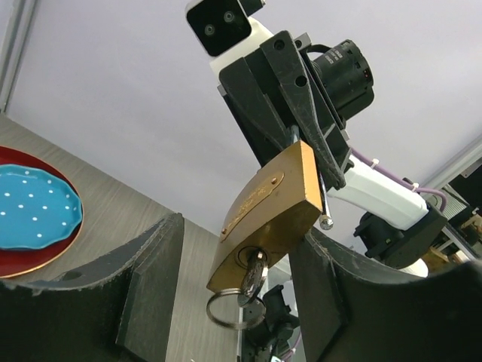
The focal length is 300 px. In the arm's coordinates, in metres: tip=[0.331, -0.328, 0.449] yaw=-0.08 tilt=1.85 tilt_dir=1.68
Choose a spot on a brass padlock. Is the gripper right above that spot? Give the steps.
Brass padlock: at (275, 210)
Going straight down, the gripper lands at: (235, 218)
Offset right in the image ≈ 0.002 m
Offset up in the image ≈ -0.023 m, after correcting for the viewing angle (in raw pixels, the point is above the landing spot)
Image right, in the arm's axes = (cos(yaw), sin(yaw)) = (cos(-0.08), sin(-0.08)) = (0.997, -0.080)
Image up, in the arm's axes = (-sin(yaw), cos(yaw)) = (0.080, 0.997)
Move = offset right × image right + offset up × image up = 0.002 × (0.997, -0.080) + (-0.023) × (0.080, 0.997) = (0.000, -0.023) m
Target = tip + move = (0.331, -0.328) + (0.000, -0.023) = (0.331, -0.351) m
Distance to move = √(0.000² + (-0.023)²) = 0.023 m
Lined up (within 0.02 m)? 0.023 ≥ 0.02, so no
